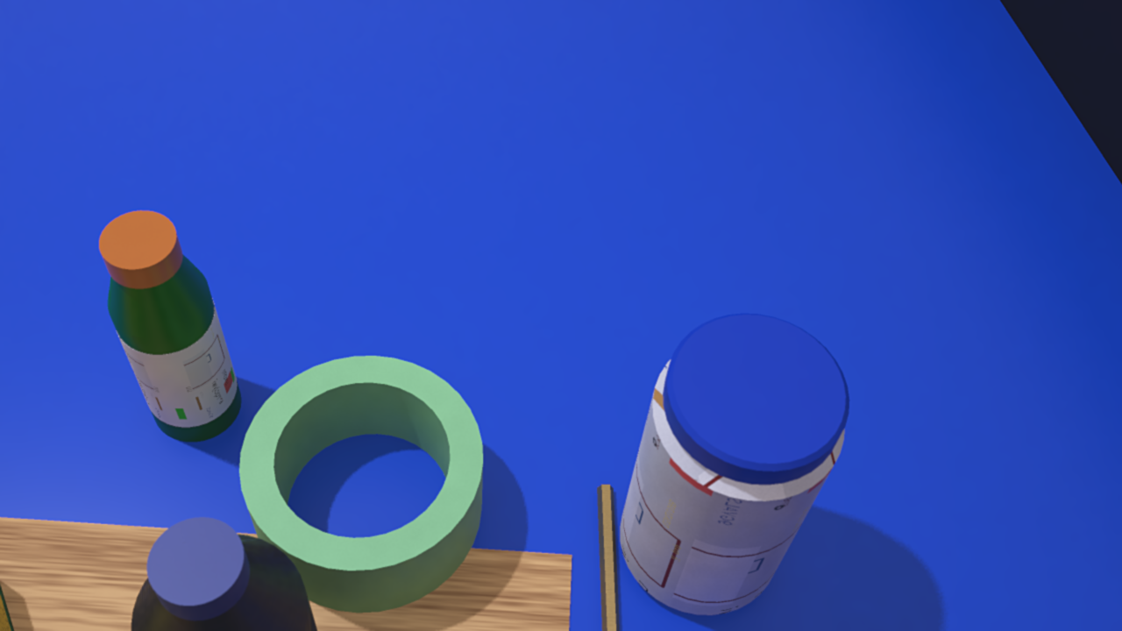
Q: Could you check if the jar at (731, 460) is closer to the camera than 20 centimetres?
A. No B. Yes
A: A
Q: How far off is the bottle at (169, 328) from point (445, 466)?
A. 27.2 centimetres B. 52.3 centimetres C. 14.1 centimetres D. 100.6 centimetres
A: C
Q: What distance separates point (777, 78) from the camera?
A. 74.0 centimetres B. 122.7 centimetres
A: A
